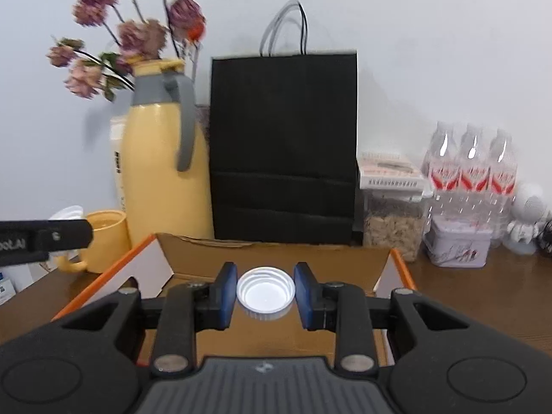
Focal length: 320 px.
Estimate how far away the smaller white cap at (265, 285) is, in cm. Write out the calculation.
Real size ≈ 2.1 cm
Opposite edges: (265, 266), (265, 320)
Apparent size = 320 - 266 = 54 px
Distance from the camera = focal length × real size / apparent size = 320 × 2.1 / 54 = 12.4 cm
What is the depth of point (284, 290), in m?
0.120
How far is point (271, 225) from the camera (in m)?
0.549
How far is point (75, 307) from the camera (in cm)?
25.0
